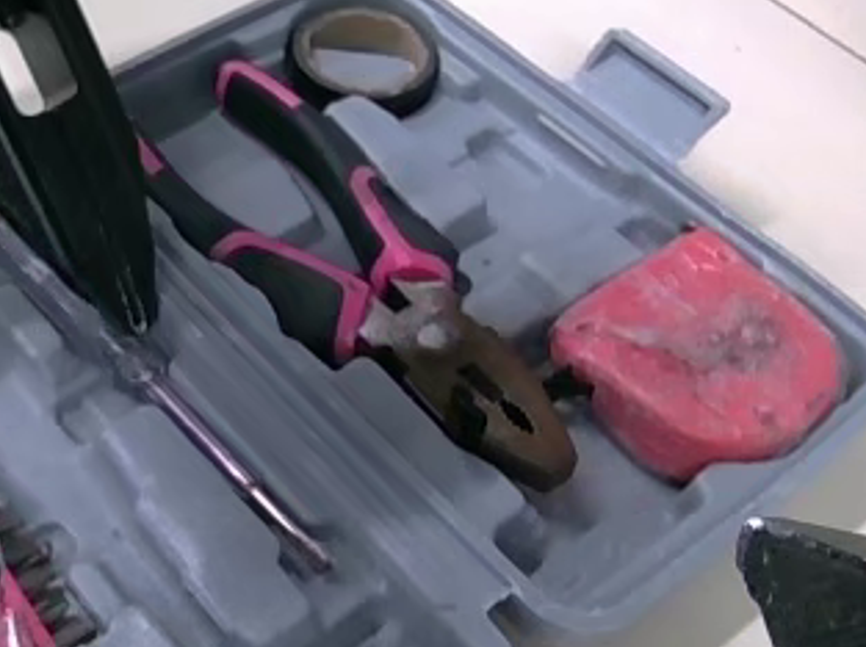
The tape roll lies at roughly 316 millimeters from the camera.
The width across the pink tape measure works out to 57 millimeters.
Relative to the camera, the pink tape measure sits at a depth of 247 millimeters.
